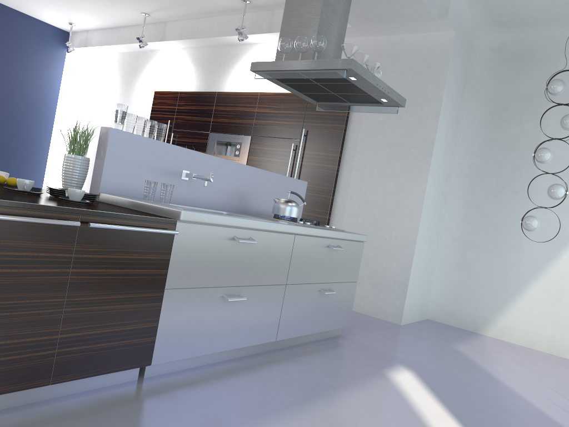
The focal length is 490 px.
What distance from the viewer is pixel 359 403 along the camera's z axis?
2795mm

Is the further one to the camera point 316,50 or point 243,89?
point 243,89

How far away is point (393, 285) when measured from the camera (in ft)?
17.7

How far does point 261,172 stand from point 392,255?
205 centimetres

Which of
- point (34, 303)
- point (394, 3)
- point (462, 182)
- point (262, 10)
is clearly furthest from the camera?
point (262, 10)

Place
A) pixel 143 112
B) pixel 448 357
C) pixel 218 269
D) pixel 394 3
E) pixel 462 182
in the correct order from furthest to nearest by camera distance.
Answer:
pixel 143 112, pixel 462 182, pixel 394 3, pixel 448 357, pixel 218 269

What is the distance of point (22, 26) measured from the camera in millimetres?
8453

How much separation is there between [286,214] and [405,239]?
2.05 m

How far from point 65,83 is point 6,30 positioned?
1.44 m

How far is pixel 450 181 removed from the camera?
5.89 metres

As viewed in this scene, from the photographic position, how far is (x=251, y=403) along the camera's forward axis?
251 cm

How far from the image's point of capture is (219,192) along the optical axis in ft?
12.4

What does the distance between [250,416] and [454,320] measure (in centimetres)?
409

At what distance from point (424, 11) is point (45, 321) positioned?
4488 mm

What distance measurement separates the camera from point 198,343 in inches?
110

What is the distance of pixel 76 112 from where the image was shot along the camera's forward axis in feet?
30.5

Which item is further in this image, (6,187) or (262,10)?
(262,10)

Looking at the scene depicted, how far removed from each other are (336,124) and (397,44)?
44.3 inches

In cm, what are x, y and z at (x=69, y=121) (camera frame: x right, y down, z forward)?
(-410, -175, 940)

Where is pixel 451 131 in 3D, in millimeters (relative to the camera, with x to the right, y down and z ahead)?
(1914, -940, 5650)

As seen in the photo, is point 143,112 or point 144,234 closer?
point 144,234

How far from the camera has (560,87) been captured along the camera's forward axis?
15.6ft

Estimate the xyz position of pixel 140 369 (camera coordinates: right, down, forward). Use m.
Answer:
(-0.76, 0.83, 2.61)
